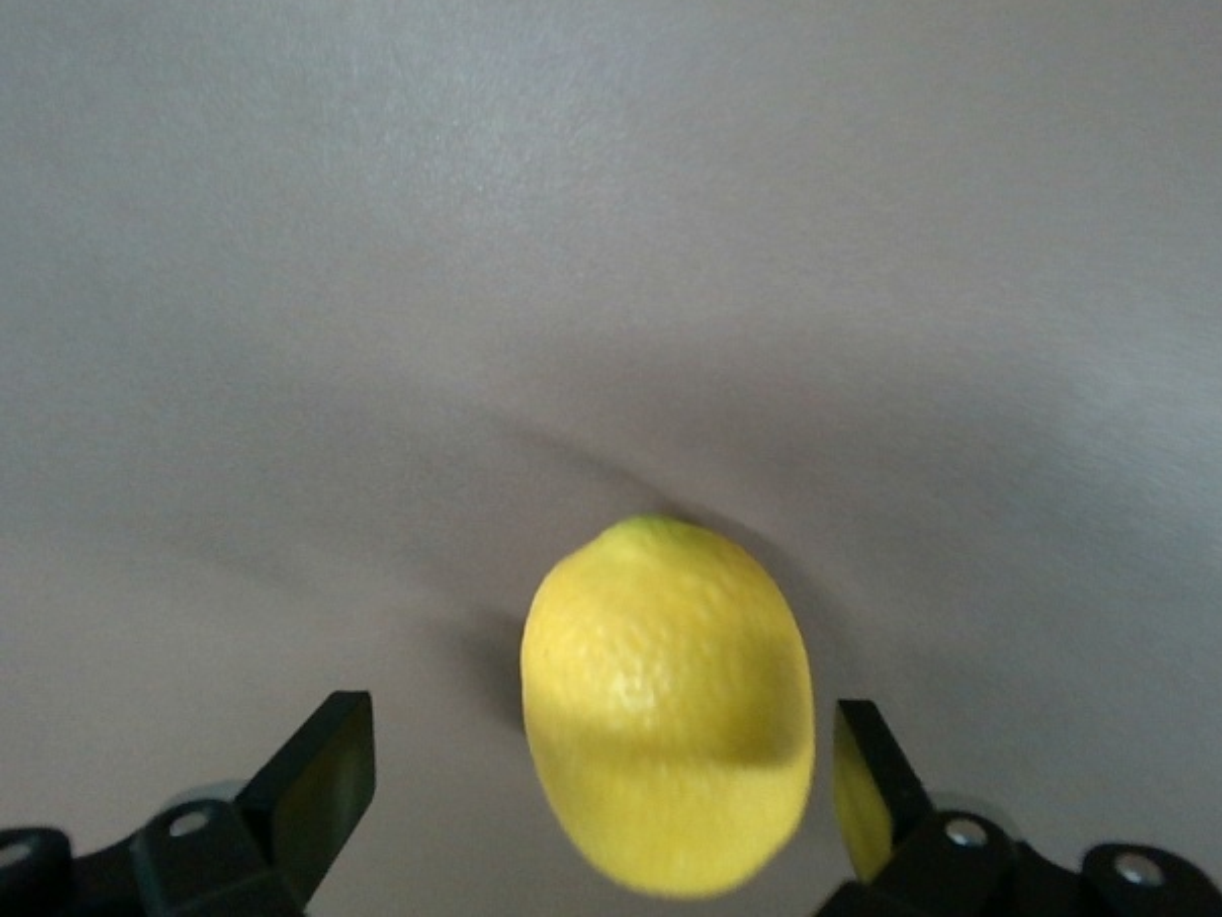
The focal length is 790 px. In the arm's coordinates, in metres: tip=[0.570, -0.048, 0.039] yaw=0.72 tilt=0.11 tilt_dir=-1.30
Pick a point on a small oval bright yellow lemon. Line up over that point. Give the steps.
Small oval bright yellow lemon: pixel (668, 697)
Where the gripper would land: (604, 736)
Error right in the image ~ 0.014 m
Error up in the image ~ 0.019 m
Image right, in the arm's axes = (cos(yaw), sin(yaw)) = (cos(0.72), sin(0.72)) = (0.752, 0.659)
Image up, in the arm's axes = (-sin(yaw), cos(yaw)) = (-0.659, 0.752)
Move = error right * image right + error up * image up = 0.014 * (0.752, 0.659) + 0.019 * (-0.659, 0.752) = (-0.002, 0.024) m
New position = tip + move = (0.570, -0.048) + (-0.002, 0.024) = (0.568, -0.024) m
Distance to move = sqrt((-0.002)**2 + 0.024**2) = 0.024 m
Lined up before moving (within 0.02 m)? 0.024 >= 0.02, so no
